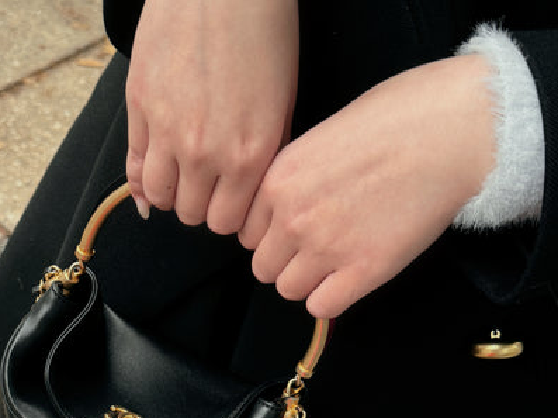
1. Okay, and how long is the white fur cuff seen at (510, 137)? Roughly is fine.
That's around 10 cm.
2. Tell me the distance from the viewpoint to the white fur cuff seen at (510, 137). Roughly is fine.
It's about 73 cm away.
